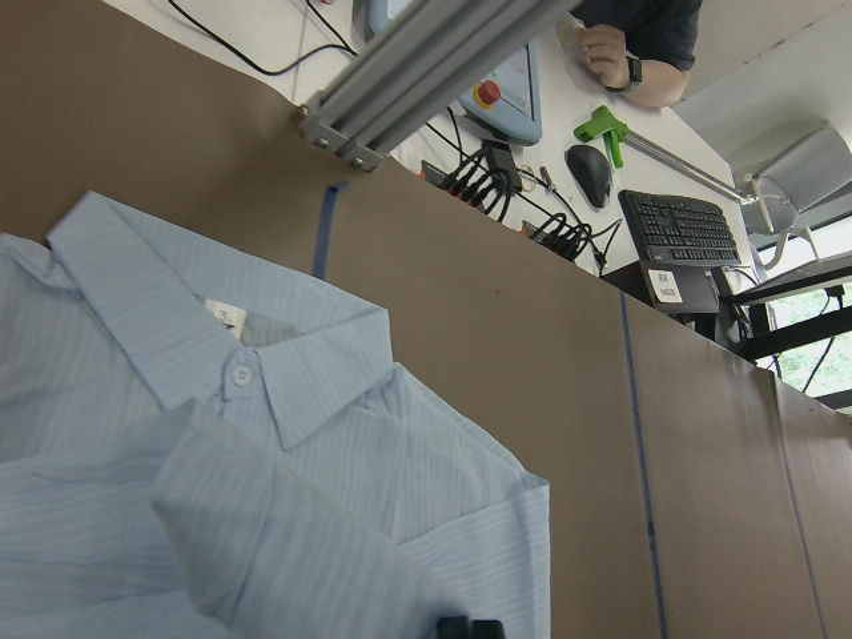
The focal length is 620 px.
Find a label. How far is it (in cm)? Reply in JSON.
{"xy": [663, 282], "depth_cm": 90.2}
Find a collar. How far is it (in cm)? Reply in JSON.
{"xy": [143, 272], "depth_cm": 34.7}
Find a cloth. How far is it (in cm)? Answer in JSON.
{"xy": [329, 502], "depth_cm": 19.7}
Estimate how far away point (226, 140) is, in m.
0.416
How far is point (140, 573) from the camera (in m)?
0.292
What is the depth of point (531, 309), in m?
0.593
